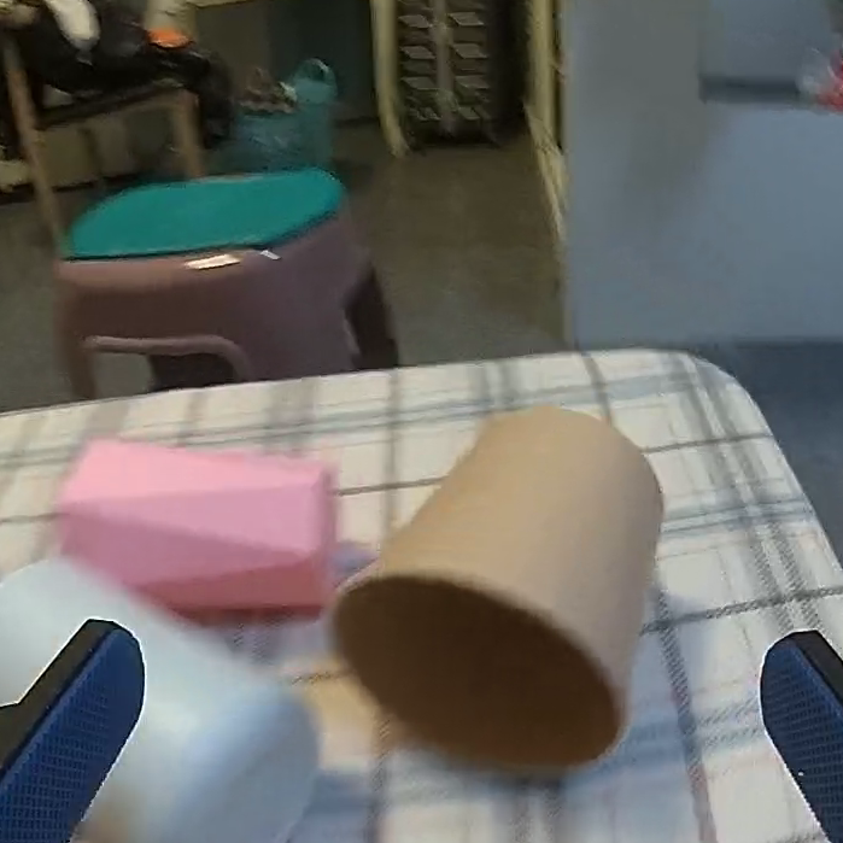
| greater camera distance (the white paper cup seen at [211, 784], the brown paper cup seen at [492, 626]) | The brown paper cup |
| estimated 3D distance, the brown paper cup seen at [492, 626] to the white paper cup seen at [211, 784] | 5 inches |
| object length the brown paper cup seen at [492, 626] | 4 inches |
